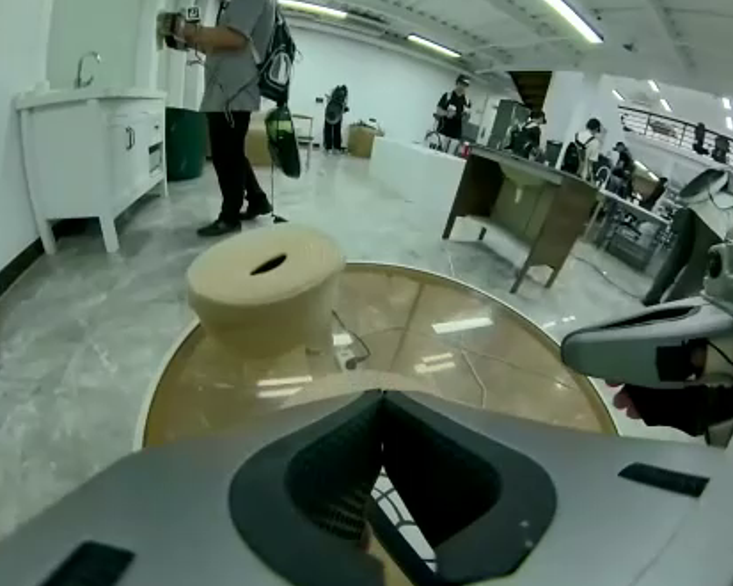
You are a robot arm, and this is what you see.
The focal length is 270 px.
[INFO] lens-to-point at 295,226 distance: 0.40 m.
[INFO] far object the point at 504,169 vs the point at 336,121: The point at 336,121.
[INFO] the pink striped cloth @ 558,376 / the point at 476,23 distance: Pink striped cloth not found.
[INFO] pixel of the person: 233,80
